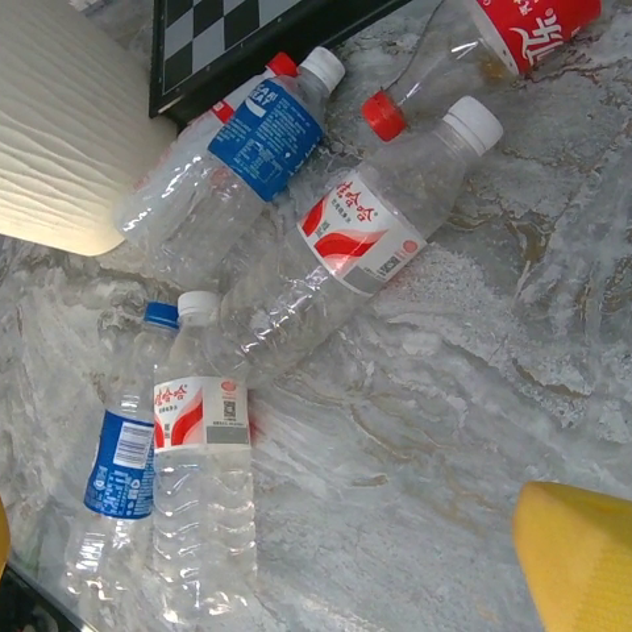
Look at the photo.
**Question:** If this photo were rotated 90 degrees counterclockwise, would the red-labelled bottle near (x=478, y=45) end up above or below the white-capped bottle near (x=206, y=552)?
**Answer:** above

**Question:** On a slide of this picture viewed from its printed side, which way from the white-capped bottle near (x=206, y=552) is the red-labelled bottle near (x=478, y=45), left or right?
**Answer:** right

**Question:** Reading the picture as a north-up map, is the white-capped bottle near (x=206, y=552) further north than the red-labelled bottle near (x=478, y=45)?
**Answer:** no

